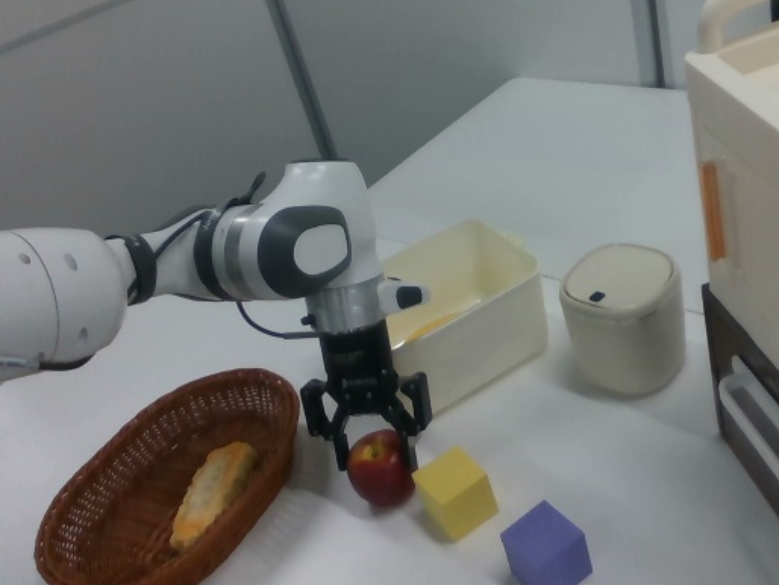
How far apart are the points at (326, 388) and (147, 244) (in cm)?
25.8
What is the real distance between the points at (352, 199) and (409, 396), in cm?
22.2
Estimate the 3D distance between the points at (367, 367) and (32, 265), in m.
0.392
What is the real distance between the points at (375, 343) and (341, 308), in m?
0.056
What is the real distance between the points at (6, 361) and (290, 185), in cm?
33.1
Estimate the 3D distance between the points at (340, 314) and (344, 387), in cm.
10.1
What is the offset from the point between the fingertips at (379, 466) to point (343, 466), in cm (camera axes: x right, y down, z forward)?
-4.1, 0.0, -0.1
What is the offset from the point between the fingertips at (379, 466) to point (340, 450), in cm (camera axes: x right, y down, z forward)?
-4.4, -1.8, -0.5
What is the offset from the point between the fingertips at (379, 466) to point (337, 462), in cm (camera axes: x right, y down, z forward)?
-4.9, -0.2, 0.4
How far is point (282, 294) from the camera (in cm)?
87.6
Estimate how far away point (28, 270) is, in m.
0.654
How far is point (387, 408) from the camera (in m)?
0.998
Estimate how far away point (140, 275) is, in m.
0.861
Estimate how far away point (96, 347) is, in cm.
70.9
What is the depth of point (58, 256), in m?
0.676
